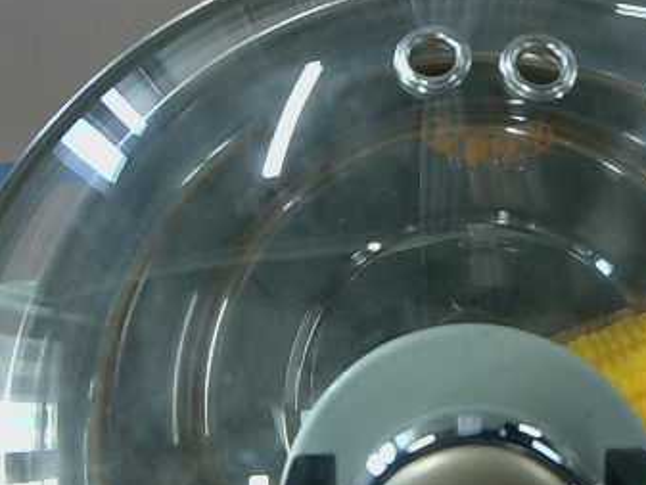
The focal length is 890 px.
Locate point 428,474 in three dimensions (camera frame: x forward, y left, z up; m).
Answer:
(0.142, -0.017, -0.036)

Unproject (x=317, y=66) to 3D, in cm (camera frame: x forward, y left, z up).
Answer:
(23.7, 0.2, 4.7)

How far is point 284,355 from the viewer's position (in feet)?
0.845

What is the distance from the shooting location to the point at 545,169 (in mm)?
249

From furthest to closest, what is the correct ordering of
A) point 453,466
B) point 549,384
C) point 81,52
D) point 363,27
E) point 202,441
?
point 81,52 > point 202,441 > point 363,27 > point 549,384 > point 453,466

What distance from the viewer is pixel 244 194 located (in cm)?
24.9

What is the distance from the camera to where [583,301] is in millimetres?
265

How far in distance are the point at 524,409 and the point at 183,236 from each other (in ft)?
0.397

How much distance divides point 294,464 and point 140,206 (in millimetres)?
109

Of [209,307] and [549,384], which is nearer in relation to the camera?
[549,384]

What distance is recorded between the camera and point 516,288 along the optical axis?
0.266 metres

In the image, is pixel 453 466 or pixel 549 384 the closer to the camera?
pixel 453 466

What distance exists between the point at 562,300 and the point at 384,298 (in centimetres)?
5.4

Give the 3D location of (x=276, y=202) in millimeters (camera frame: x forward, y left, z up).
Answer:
(252, 13, 11)

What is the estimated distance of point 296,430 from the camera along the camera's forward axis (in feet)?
0.738

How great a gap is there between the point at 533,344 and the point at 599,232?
10.2 cm

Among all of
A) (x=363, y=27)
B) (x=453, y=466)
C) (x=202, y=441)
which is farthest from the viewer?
(x=202, y=441)

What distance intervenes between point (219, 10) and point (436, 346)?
0.364 feet

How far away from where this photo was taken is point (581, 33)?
222 mm

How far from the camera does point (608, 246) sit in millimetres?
258

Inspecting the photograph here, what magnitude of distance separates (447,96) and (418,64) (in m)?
0.012

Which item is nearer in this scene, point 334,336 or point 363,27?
point 363,27

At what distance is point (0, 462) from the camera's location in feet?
0.761
